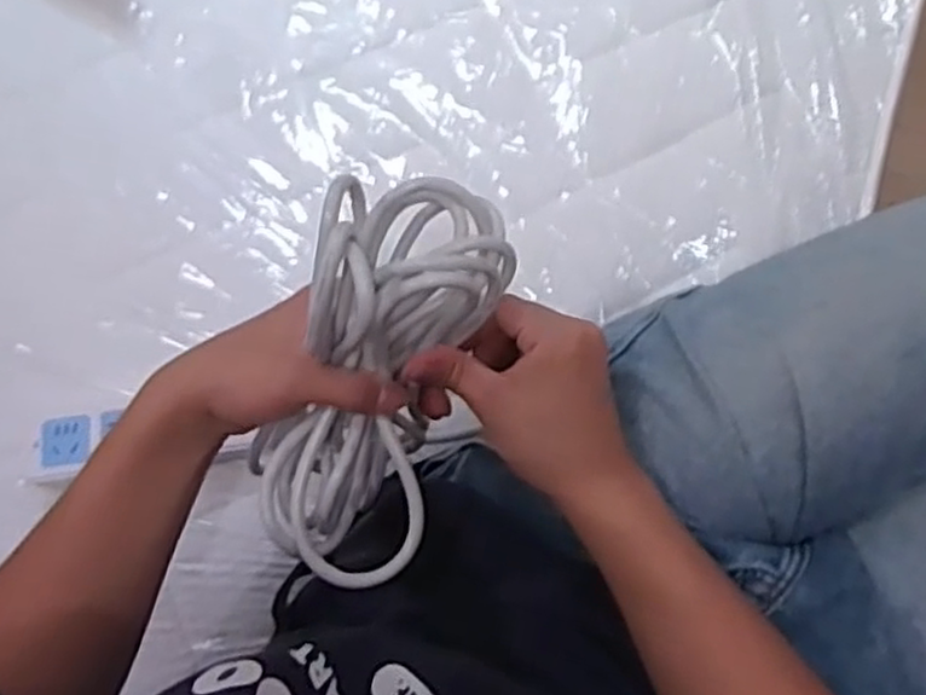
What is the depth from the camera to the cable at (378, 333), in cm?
45.5
